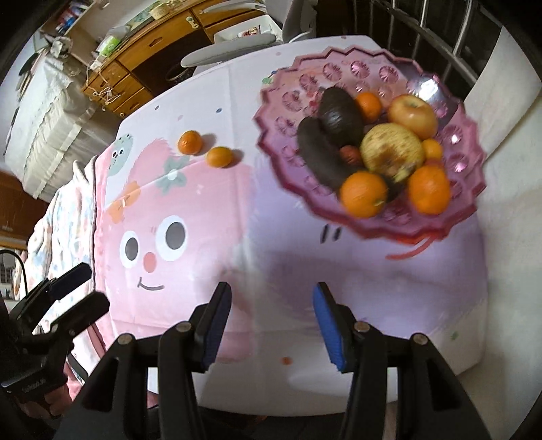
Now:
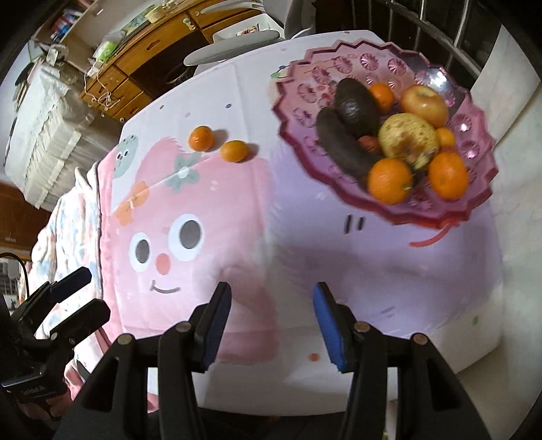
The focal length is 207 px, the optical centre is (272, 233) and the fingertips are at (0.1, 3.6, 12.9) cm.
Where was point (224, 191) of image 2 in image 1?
[208, 195]
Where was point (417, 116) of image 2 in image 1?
[403, 127]
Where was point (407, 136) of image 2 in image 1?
[388, 148]
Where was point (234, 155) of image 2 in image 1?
[218, 161]
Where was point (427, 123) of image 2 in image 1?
[412, 134]
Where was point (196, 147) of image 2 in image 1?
[185, 150]
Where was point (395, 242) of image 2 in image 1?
[373, 253]
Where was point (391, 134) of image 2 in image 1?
[372, 145]
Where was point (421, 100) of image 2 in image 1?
[408, 110]
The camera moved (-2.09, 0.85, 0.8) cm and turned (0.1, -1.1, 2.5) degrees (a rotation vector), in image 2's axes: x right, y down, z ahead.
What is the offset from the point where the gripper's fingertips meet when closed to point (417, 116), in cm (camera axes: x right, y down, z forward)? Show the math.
Same point in image 1: (403, 127)
Lens distortion: too large to triangulate
Estimated depth ≈ 15.4 cm
Right of the camera ≈ 15.6 cm
Down from the camera ≈ -12.5 cm
Offset = (right, down, depth) − fingertips = (15.6, -12.5, 15.4) − (0.1, 3.6, 12.9) = (15.5, -16.1, 2.5) cm
Would closing now pinch that exact spot? no
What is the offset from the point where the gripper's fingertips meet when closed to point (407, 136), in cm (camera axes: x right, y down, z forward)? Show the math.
Same point in image 1: (388, 148)
Lens distortion: too large to triangulate
Estimated depth ≈ 15.7 cm
Right of the camera ≈ 13.5 cm
Down from the camera ≈ -9.6 cm
Offset = (right, down, depth) − fingertips = (13.5, -9.6, 15.7) − (0.1, 3.6, 12.9) = (13.4, -13.2, 2.8) cm
Would closing now pinch that exact spot? no
